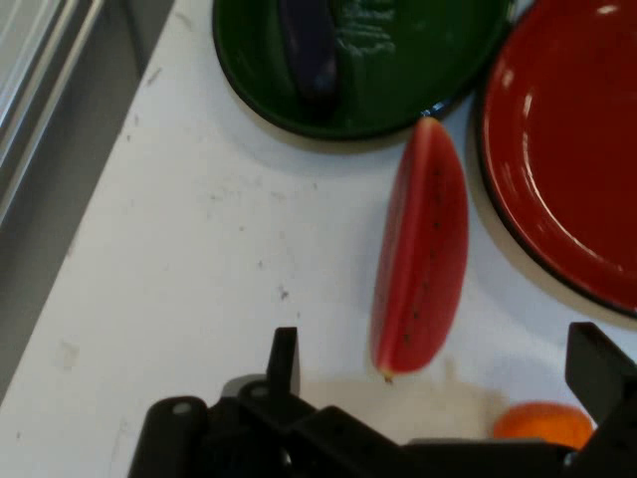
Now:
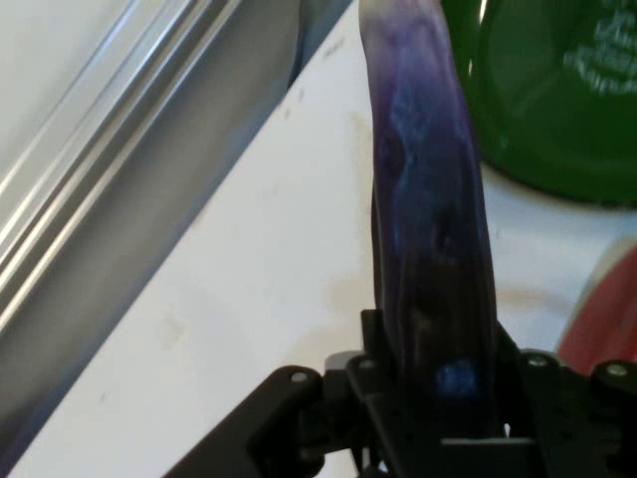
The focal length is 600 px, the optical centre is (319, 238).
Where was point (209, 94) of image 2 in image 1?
[71, 162]
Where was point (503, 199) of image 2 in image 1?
[312, 155]
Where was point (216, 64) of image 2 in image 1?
[71, 134]
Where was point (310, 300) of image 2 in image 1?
[182, 282]
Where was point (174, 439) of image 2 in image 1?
[92, 441]
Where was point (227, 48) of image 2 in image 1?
[78, 119]
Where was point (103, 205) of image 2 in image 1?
out of view
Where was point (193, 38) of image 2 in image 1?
[38, 107]
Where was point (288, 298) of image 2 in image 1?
[164, 286]
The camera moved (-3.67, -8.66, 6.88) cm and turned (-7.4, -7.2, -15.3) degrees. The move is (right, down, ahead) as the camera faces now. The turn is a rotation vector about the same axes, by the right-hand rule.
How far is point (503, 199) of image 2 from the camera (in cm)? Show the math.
Same point in image 1: (312, 155)
Lens distortion: small
With the camera's turn undone = (312, 155) rotated by (7.4, 7.2, 15.3) degrees = (421, 85)
Parallax in y = 85 - 199 = -114 px
Pixels from centre = 85 - 238 = -153 px
Depth = (focal length * move down - pixels from centre * move ahead) / parallax = (600 * (-8.66) - (-153) * 6.88) / (-114) = (-5196 - (-1052.64)) / (-114) = -4143.36 / (-114) = 36.3 cm
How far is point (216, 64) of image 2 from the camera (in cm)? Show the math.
Same point in image 1: (71, 134)
Lens distortion: small
With the camera's turn undone = (71, 134) rotated by (7.4, 7.2, 15.3) degrees = (193, 6)
Parallax in y = 6 - 64 = -58 px
Pixels from centre = 6 - 238 = -232 px
Depth = (focal length * move down - pixels from centre * move ahead) / parallax = (600 * (-8.66) - (-232) * 6.88) / (-58) = (-5196 - (-1596.16)) / (-58) = -3599.84 / (-58) = 62.1 cm
